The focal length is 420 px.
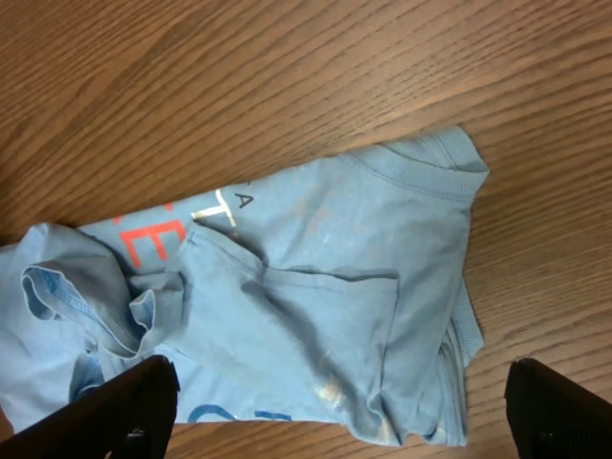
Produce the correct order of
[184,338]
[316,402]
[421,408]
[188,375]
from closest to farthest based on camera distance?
[421,408] → [316,402] → [184,338] → [188,375]

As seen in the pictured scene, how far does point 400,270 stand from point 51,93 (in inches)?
11.84

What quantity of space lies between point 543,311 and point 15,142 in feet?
1.40

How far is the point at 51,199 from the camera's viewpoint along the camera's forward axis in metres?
0.36

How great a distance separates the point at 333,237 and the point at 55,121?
0.800ft

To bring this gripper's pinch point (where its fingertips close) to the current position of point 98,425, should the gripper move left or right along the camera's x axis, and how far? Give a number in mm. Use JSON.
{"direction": "left", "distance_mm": 41}

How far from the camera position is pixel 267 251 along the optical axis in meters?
0.30

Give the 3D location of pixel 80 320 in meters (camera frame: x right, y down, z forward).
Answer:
(-0.160, 0.066, 0.310)

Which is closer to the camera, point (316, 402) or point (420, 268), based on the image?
point (420, 268)

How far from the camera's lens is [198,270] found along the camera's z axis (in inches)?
12.34

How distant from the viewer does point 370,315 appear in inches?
11.12

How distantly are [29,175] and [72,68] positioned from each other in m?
0.10

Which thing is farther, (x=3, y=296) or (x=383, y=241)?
(x=3, y=296)

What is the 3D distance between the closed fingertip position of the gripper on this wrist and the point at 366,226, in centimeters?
18.0

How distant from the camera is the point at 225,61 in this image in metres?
0.29

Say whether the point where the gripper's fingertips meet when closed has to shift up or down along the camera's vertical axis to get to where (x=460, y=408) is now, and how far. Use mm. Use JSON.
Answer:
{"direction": "down", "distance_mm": 88}

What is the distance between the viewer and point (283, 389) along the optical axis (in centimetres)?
31.6

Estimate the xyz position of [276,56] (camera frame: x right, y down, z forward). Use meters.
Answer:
(-0.019, -0.115, 0.278)

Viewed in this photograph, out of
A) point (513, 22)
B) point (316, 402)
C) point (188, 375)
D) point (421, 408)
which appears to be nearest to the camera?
point (513, 22)

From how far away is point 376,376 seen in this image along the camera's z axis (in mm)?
287

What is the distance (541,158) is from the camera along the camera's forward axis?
24.2cm

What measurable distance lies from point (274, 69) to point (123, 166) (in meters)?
0.14

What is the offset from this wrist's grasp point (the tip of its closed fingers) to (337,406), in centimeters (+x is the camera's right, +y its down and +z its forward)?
(1.4, 8.8, 19.0)

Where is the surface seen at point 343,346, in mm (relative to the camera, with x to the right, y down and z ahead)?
(28, 84, 297)

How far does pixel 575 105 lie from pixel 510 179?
55 millimetres

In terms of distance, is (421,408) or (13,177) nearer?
(421,408)

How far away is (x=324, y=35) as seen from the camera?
265 mm
